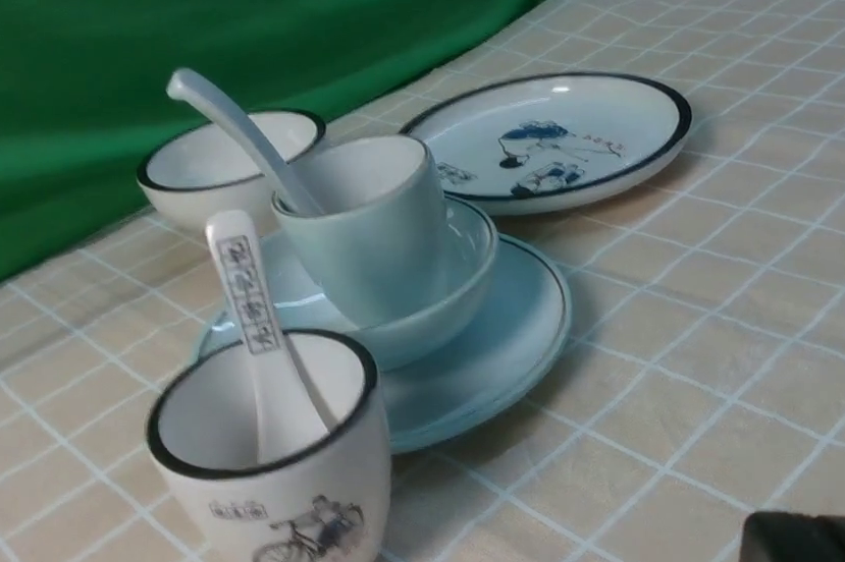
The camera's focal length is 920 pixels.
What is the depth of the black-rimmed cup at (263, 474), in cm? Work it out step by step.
Physical span ≈ 6.9 cm
Edge pixels: (172, 491), (389, 451)
Apparent span = √((389 − 172)² + (491 − 451)²) = 221 px
Depth = focal length × physical span ÷ apparent span = 920 × 6.9 ÷ 221 = 28.7 cm
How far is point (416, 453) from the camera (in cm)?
38.3
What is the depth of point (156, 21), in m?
0.619
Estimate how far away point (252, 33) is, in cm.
66.8
